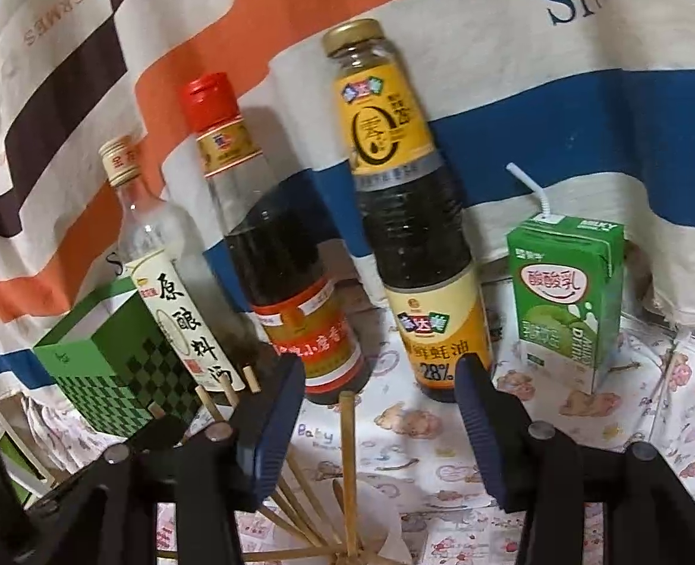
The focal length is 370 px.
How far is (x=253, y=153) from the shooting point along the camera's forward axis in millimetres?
217

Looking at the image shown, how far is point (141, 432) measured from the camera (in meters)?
0.186

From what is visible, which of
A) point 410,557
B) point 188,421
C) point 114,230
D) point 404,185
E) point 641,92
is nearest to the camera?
point 641,92

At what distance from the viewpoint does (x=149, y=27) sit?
0.189m

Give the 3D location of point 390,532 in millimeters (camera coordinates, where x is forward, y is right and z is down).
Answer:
(209, 25, 175)

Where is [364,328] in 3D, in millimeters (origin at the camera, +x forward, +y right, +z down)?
(337, 16, 43)

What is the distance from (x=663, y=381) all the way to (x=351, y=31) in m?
0.295

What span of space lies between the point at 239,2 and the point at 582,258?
0.847 feet

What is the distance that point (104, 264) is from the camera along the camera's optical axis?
383mm

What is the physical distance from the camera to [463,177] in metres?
0.213

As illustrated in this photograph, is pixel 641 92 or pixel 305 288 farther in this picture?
pixel 305 288

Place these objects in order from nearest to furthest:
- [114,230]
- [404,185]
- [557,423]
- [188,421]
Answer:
[404,185], [557,423], [188,421], [114,230]

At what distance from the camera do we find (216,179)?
0.220m

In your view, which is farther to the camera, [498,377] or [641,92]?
[498,377]

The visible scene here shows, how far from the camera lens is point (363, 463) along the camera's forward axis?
271mm

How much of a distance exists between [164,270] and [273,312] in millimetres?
94

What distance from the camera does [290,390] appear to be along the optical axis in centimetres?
10.4

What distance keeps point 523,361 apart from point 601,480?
0.197 meters

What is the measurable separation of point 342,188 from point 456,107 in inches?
3.35

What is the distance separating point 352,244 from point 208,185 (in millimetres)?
107

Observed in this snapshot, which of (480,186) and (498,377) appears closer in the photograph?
(480,186)

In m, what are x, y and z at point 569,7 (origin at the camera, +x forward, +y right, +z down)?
(0.131, 0.121, -0.154)

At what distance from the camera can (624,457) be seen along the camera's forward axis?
60 mm
